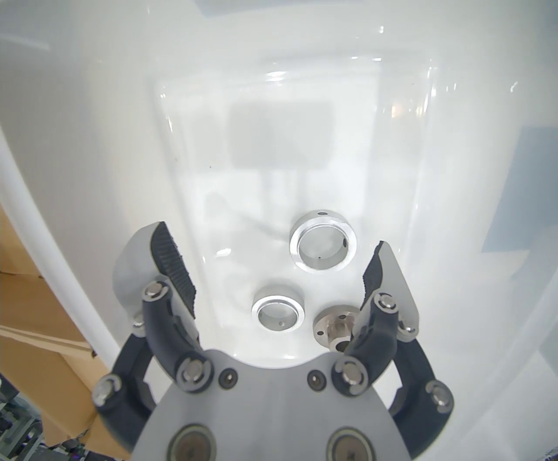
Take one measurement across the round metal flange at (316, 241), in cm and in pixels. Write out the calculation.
Actual size: about 4.8 cm
Opposite edges: (289, 241), (356, 241)
Apparent size = 356 - 289 = 67 px
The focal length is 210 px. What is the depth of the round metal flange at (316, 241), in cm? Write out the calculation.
Depth = focal length * actual size / apparent size = 210 * 4.8 / 67 = 15.0 cm
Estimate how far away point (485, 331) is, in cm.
20.5
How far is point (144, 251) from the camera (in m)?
0.09
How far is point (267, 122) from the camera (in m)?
0.13
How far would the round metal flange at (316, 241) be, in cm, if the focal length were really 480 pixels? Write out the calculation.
Depth = focal length * actual size / apparent size = 480 * 4.8 / 67 = 34.4 cm
